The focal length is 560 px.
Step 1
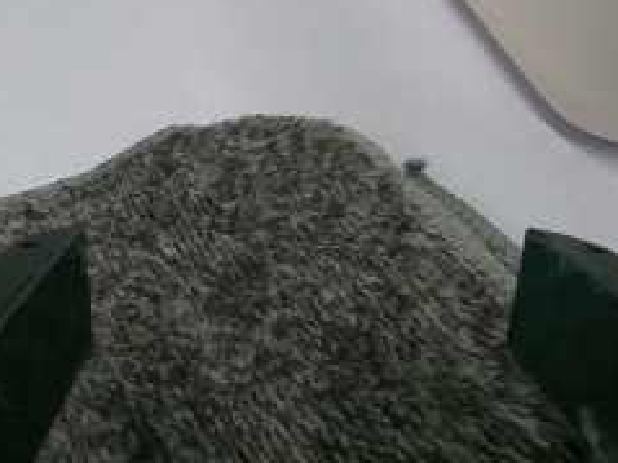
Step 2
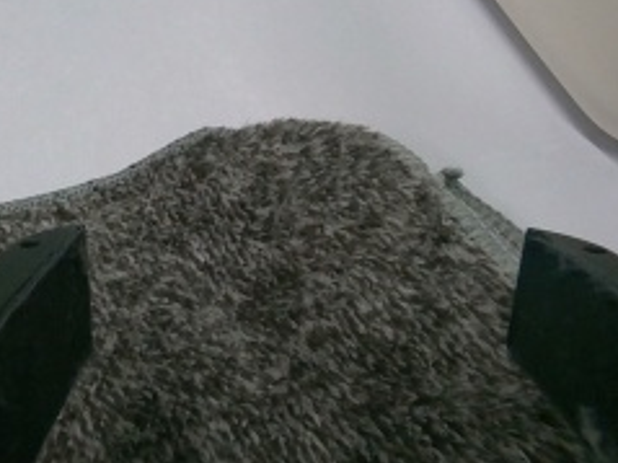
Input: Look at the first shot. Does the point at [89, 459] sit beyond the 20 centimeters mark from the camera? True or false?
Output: false
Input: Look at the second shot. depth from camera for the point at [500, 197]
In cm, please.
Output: 18.5 centimeters
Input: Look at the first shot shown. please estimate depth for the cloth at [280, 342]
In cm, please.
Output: 13.1 centimeters
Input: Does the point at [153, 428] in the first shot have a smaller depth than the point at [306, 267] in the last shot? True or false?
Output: true
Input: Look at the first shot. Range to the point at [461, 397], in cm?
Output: 12.0 centimeters
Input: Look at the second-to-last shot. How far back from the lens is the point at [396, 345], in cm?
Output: 13.2 centimeters
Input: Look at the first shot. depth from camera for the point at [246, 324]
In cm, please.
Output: 13.4 centimeters
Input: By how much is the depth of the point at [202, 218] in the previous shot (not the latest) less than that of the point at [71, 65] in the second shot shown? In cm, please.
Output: 6.2 centimeters
